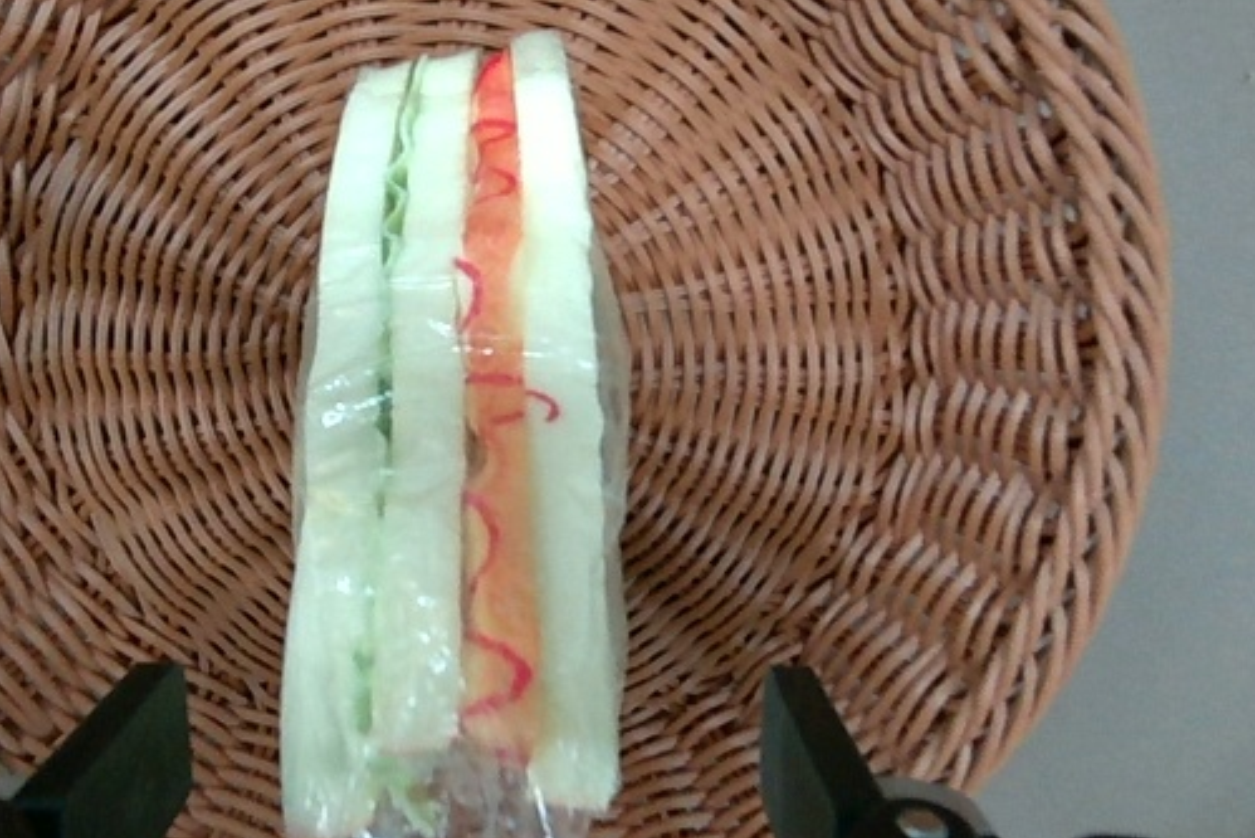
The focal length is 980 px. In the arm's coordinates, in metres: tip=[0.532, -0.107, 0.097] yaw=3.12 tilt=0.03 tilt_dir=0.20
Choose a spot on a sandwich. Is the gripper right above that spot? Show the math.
Sandwich: at (453, 466)
Spot straight below the gripper: (482, 680)
Gap right in the picture: about -0.003 m
Gap up in the picture: about 0.039 m
Picture right, in the arm's axes = (cos(yaw), sin(yaw)) = (cos(3.12), sin(3.12)) = (-1.000, 0.022)
Picture up, in the arm's axes = (-sin(yaw), cos(yaw)) = (-0.022, -1.000)
Move = gap right * picture right + gap up * picture up = -0.003 * (-1.000, 0.022) + 0.039 * (-0.022, -1.000) = (0.002, -0.039) m
New position = tip + move = (0.532, -0.107) + (0.002, -0.039) = (0.534, -0.146) m
Length of the move = sqrt(0.002^2 + (-0.039)^2) = 0.039 m
Lined up (within 0.02 m)? 0.039 >= 0.02, so no
